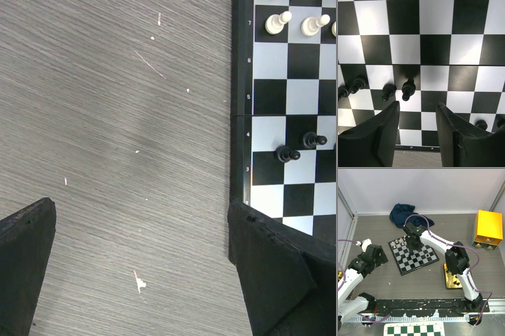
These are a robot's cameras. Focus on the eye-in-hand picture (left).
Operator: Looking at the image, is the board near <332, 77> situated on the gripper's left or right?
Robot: Right
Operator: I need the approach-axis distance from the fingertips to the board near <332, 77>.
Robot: 0.160 metres
